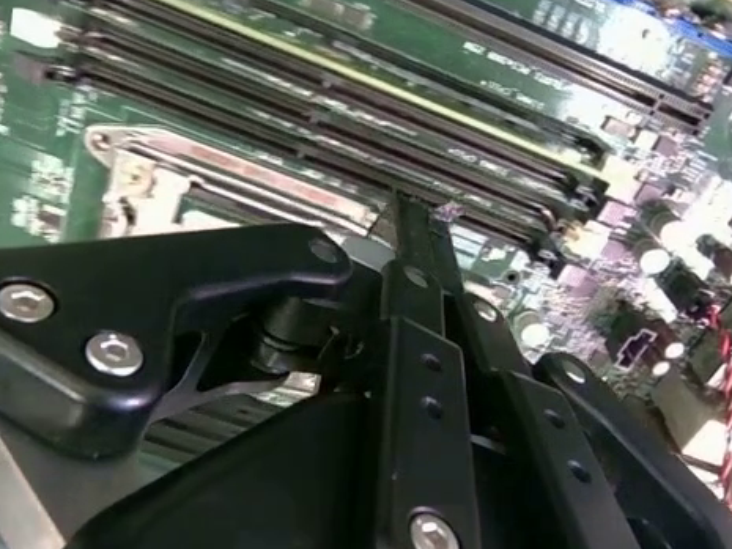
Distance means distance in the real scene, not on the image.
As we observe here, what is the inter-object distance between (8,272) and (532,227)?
140 millimetres

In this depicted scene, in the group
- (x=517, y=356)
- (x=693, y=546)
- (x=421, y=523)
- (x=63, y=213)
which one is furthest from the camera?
(x=63, y=213)

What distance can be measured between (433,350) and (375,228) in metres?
0.06

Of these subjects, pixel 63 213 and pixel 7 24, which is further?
pixel 63 213

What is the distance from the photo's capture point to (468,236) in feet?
0.61

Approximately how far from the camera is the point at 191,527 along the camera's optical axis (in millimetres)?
60

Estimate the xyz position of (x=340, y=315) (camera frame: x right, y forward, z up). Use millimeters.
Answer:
(-4, 109, -7)

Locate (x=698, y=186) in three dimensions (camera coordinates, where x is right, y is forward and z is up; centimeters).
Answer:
(9.5, 17.6, 2.5)

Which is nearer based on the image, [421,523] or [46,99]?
[421,523]

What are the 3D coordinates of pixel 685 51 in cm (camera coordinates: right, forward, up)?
(8.2, 15.9, 5.7)

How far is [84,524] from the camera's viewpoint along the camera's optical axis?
0.06 m

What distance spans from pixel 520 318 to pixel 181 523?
15.2 centimetres

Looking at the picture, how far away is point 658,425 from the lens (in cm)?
19.8

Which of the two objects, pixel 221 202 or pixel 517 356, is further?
pixel 221 202

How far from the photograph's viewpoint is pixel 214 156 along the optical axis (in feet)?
0.57

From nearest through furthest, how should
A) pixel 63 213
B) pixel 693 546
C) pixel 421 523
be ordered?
pixel 421 523 → pixel 693 546 → pixel 63 213

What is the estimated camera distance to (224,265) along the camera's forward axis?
0.311ft

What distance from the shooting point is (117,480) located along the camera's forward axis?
70 millimetres

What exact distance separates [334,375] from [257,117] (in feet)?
0.29

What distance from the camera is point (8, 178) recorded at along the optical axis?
0.592 ft

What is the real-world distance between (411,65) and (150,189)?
0.08 metres

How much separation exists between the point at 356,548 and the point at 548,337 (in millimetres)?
150

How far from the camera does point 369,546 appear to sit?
6.2 centimetres
